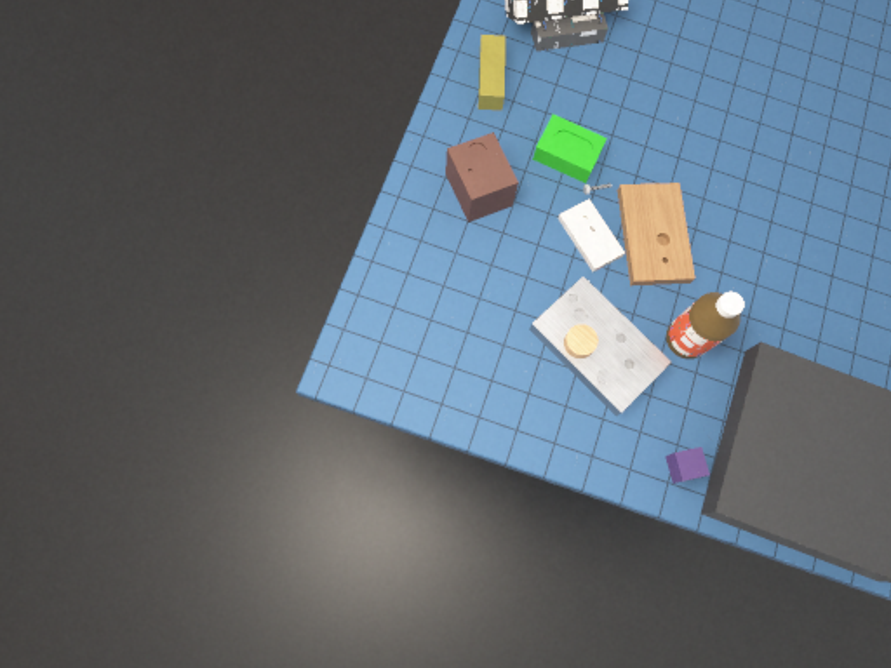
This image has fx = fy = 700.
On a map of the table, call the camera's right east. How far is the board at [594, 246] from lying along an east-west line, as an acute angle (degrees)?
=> 60°.
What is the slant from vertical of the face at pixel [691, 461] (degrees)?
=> 90°.
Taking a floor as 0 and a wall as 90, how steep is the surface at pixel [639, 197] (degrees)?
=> 0°.
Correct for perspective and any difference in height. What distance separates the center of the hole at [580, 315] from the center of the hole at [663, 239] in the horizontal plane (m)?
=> 0.181 m.
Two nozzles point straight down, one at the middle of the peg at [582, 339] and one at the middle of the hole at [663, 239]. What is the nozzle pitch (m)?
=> 0.214 m.
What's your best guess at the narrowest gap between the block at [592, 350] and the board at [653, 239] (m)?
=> 0.054 m.
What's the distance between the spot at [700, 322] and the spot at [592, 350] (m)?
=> 0.144 m.
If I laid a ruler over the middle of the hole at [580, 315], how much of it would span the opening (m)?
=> 0.019 m.
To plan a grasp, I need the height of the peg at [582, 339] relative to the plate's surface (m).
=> 0.019 m.
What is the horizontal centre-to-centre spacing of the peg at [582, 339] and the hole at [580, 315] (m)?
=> 0.042 m.
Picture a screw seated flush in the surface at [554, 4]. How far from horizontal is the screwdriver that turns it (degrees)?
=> 41°.
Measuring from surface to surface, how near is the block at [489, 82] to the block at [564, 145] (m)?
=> 0.077 m.
